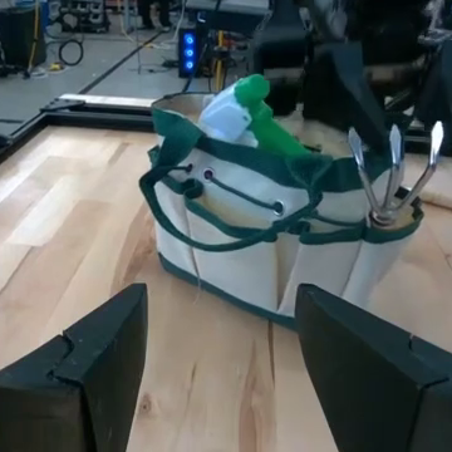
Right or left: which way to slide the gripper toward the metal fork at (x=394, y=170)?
right
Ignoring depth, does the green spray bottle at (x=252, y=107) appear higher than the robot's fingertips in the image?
yes
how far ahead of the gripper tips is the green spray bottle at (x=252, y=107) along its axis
15 centimeters
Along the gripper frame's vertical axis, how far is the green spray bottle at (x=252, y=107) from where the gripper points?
4 centimeters up
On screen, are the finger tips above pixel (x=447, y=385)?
yes
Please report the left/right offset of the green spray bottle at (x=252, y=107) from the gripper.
3 centimeters to the right
